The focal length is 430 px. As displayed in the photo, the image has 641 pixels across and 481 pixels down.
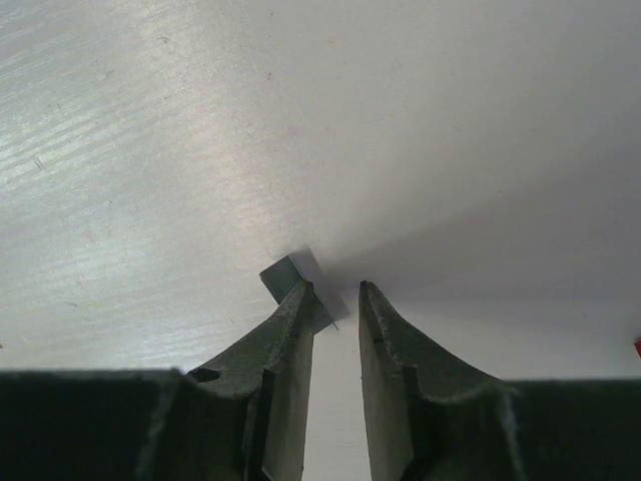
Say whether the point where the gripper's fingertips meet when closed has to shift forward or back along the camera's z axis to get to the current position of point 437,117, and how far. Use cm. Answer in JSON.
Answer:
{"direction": "back", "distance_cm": 3.2}

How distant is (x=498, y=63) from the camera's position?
10.7 centimetres

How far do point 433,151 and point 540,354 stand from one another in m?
0.08

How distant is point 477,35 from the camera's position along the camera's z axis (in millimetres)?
106

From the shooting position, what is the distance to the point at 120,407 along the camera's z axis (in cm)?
3.3

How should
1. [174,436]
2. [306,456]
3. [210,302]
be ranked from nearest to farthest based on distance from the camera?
[174,436] → [210,302] → [306,456]

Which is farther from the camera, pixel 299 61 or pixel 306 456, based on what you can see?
pixel 306 456

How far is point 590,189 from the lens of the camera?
115mm

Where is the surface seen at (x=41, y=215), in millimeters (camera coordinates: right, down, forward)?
(-110, -10, 174)

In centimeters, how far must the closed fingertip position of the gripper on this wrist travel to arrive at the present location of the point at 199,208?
5.5

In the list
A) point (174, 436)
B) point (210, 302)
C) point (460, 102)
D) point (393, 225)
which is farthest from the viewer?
point (210, 302)

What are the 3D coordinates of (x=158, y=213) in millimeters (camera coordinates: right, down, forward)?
(-59, -10, 159)

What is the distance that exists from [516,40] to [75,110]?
0.453 ft

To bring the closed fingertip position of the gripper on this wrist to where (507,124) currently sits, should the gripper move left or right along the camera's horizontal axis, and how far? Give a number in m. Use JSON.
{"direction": "right", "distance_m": 0.045}

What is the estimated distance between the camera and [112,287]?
0.18m

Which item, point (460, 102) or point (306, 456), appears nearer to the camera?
point (460, 102)

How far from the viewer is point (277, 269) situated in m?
0.15

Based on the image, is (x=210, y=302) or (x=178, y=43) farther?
(x=210, y=302)

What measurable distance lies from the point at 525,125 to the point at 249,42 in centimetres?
7.9

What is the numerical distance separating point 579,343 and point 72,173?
7.37 inches

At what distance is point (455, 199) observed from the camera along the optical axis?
12.7cm

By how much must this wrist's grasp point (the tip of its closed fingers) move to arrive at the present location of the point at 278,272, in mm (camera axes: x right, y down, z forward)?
(-20, -6, 5)

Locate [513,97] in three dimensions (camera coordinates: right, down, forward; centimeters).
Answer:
(5.1, -3.7, 11.0)

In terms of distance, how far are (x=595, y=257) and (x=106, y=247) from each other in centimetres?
17.3

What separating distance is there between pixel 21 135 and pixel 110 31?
58 millimetres

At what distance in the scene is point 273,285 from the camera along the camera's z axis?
0.514 ft

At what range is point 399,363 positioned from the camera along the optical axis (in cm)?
7.9
